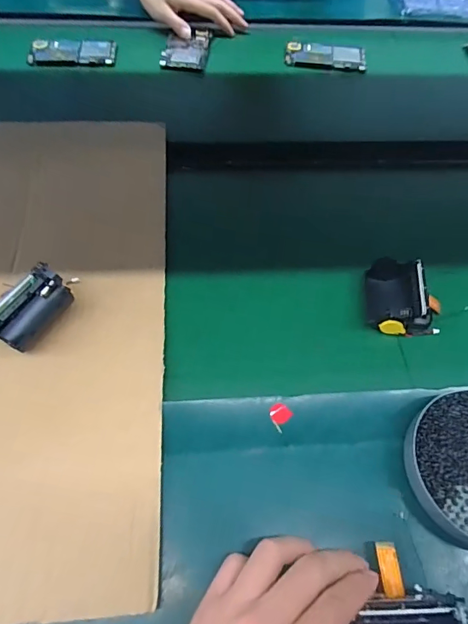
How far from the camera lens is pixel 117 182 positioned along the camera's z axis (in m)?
0.52

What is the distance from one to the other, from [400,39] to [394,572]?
0.77 m

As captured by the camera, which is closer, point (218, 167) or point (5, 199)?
point (5, 199)

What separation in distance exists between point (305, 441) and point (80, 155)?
414 mm

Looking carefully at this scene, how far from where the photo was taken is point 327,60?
0.66 m

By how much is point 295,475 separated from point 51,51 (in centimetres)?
66.2

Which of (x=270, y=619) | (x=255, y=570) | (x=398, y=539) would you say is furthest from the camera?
(x=398, y=539)

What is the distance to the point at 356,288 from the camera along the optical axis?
430mm

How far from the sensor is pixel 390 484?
33.3cm

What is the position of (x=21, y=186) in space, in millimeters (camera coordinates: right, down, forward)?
(-235, -139, 482)

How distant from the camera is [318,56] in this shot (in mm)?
660

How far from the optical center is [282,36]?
68.8 cm

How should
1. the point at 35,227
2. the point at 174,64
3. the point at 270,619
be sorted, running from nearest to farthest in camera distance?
the point at 270,619 → the point at 35,227 → the point at 174,64

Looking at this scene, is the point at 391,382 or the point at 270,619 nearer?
the point at 270,619

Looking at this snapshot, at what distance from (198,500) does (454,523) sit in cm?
18.5

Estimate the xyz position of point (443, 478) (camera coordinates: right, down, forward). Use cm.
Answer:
(15.6, 12.4, 32.4)

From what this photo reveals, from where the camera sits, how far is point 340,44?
0.69m

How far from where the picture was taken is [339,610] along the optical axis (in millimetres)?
250

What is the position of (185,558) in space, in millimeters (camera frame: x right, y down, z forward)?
(-34, 174, 309)

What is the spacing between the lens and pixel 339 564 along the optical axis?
0.28m

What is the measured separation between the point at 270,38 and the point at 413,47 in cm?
23.3

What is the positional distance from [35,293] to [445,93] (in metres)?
0.67

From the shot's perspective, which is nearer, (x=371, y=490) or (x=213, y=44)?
(x=371, y=490)
